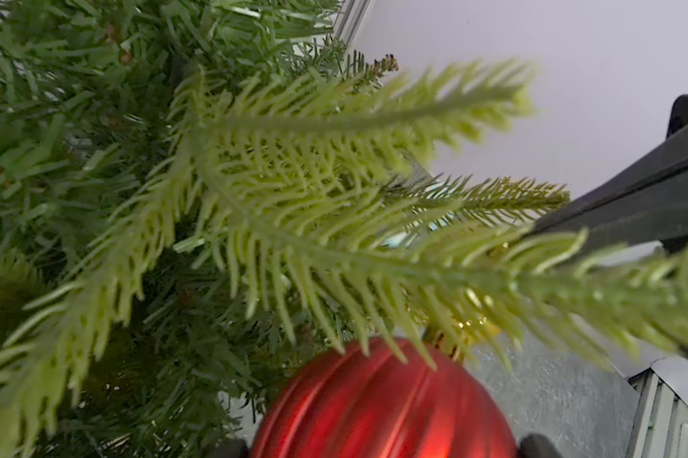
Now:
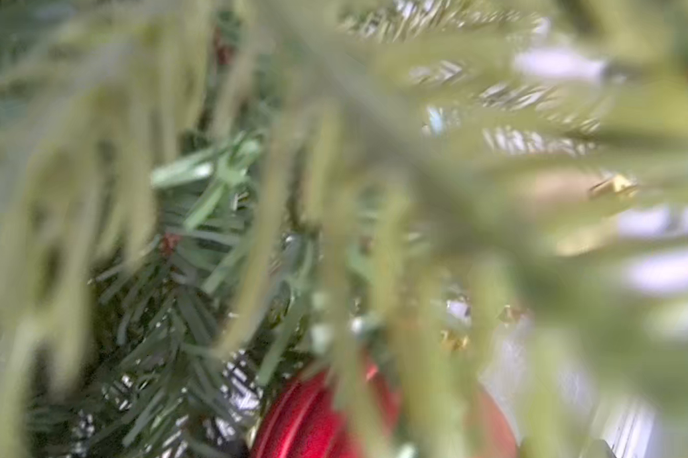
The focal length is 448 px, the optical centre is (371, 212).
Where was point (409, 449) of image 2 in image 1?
moved
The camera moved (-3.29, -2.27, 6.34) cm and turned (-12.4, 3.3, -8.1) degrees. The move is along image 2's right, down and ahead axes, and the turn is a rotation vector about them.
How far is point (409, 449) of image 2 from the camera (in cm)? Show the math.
Same point in image 1: it moved, so can't triangulate
Estimated depth ≈ 5.1 cm
